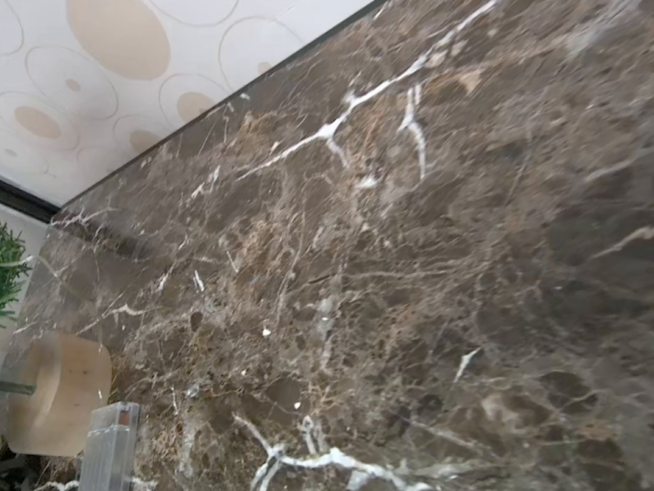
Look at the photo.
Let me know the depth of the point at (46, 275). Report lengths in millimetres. About 593 millimetres.
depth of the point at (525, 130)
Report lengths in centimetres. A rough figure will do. About 23 centimetres.
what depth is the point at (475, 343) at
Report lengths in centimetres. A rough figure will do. About 20 centimetres.
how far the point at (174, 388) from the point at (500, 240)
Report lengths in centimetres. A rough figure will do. About 26 centimetres.
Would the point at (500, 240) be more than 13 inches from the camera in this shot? Nope.
